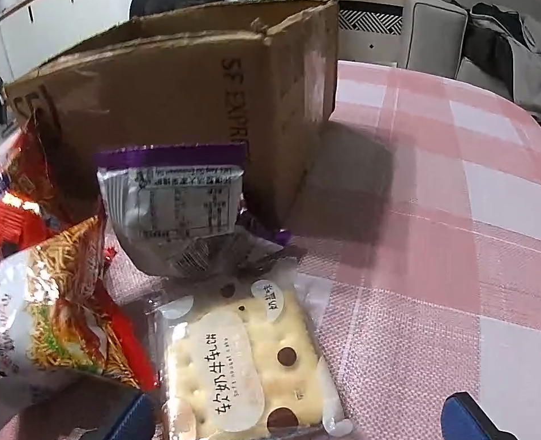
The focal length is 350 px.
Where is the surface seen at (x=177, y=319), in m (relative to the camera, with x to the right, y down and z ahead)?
(-0.046, 0.047, 0.161)

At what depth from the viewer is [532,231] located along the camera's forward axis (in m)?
0.224

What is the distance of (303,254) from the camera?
210 mm

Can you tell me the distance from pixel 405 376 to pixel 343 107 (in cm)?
31.6

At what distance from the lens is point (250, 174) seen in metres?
0.204

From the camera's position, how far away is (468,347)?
0.154 m

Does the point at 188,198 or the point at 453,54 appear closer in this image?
the point at 188,198

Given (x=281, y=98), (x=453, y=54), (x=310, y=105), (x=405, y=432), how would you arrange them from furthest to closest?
(x=453, y=54)
(x=310, y=105)
(x=281, y=98)
(x=405, y=432)

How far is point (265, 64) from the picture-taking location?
15.7 cm

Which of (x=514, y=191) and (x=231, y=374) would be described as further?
(x=514, y=191)

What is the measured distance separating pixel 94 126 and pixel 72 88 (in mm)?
33

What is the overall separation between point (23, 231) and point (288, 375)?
15.4cm

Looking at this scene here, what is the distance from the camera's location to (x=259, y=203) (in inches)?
8.55

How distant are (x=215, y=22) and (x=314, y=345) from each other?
33.3cm

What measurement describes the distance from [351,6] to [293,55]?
7.843ft

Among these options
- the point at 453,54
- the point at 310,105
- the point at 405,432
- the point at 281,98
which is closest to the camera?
the point at 405,432

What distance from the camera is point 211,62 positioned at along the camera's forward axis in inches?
6.35

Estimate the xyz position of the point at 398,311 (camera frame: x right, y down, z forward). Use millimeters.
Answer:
(69, 48, 174)

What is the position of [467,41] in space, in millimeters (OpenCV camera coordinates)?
(813, -847, 1212)

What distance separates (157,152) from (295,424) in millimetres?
126

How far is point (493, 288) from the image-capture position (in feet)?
0.599

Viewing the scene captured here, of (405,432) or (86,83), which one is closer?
(405,432)

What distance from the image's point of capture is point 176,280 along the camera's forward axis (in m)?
0.182
